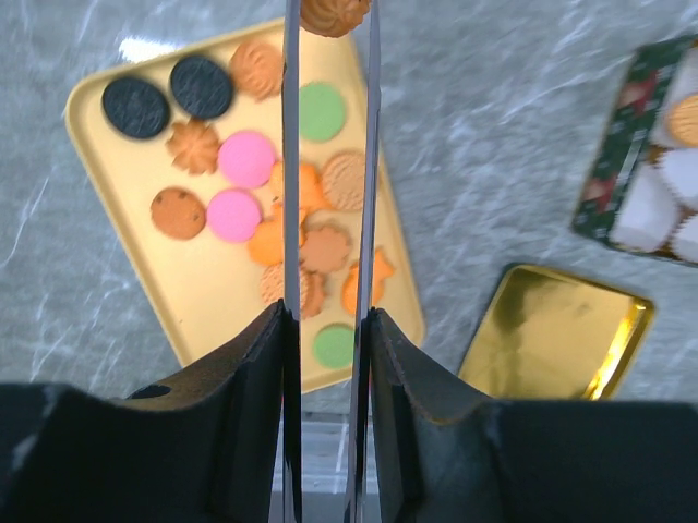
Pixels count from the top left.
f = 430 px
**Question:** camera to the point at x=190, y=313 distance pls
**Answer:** 0.378 m from the camera.

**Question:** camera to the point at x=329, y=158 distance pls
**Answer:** 0.339 m from the camera.

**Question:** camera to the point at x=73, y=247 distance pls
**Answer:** 0.352 m from the camera.

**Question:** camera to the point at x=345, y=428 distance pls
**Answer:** 0.440 m from the camera.

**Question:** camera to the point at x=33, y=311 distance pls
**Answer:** 0.364 m from the camera.

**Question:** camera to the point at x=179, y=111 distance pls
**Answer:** 0.323 m from the camera.

